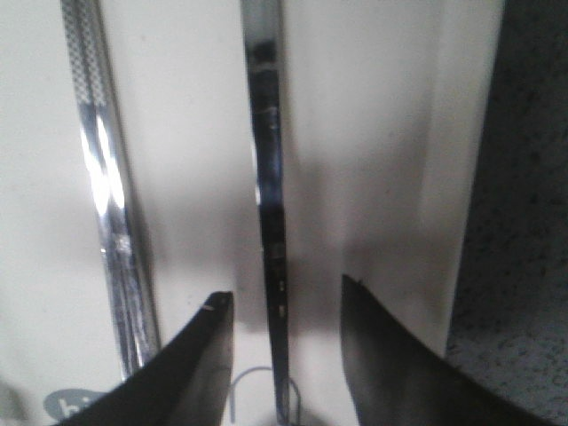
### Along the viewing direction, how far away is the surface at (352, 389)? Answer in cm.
Somewhere near 10.7 centimetres.

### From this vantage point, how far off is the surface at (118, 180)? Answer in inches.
I'd say 4.8 inches.

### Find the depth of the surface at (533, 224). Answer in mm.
Approximately 122 millimetres.

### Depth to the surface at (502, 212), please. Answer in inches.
Somewhere near 4.8 inches.

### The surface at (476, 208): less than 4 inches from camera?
No.

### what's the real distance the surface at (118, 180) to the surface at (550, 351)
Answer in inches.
About 5.4 inches.

